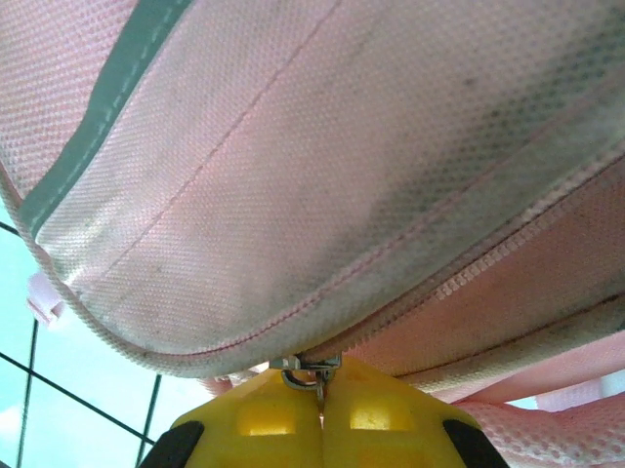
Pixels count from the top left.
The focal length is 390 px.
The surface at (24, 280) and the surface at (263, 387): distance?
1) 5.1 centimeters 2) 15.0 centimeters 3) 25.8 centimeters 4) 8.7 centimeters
3)
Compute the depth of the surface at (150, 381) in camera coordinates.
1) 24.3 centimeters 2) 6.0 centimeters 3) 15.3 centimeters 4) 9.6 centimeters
1)
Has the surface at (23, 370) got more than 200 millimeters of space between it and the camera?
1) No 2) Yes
2)
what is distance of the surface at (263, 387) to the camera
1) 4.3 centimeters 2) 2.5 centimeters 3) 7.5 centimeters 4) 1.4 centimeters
3)
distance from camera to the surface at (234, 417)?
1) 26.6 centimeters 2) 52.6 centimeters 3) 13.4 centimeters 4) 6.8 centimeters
4)
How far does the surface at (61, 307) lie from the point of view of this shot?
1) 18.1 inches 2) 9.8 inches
2)
